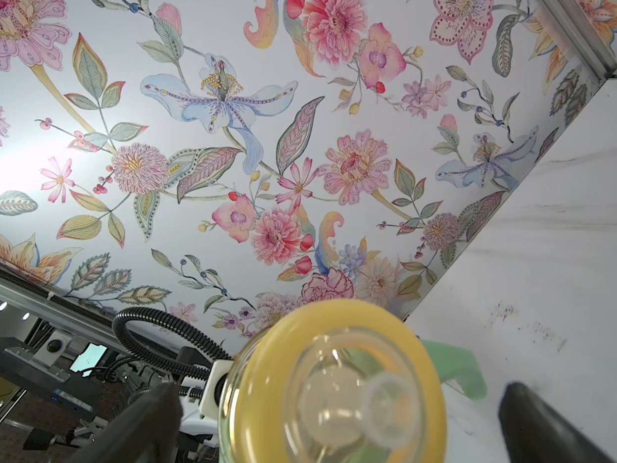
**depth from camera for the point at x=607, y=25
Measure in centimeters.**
54.0 cm

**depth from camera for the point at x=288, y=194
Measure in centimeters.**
69.8 cm

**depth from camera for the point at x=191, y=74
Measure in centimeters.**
60.0 cm

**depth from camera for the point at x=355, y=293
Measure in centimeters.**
79.9 cm

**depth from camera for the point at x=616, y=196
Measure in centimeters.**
47.0 cm

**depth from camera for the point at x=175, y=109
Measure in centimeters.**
62.0 cm

